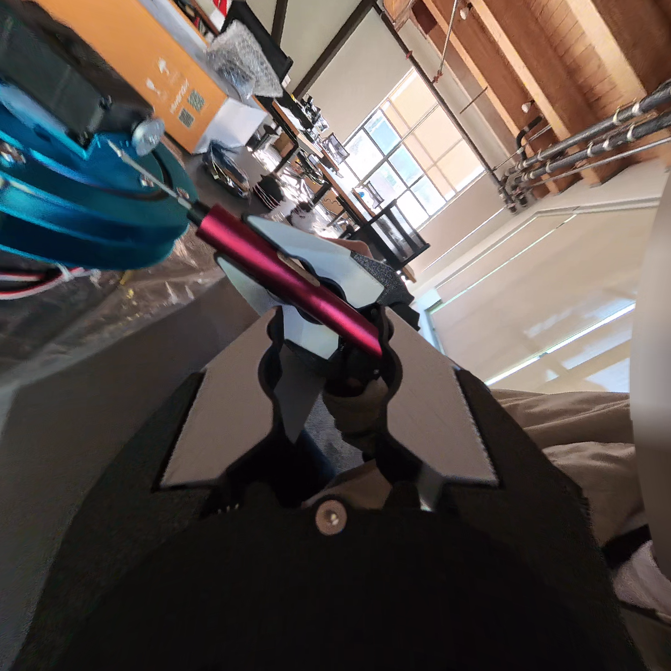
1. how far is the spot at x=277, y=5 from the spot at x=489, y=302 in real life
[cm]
638.0cm
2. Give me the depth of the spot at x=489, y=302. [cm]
345.8cm
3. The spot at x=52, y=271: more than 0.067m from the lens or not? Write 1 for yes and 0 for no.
1
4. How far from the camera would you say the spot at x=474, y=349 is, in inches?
115.0in
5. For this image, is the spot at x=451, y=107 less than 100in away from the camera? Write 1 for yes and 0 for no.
0
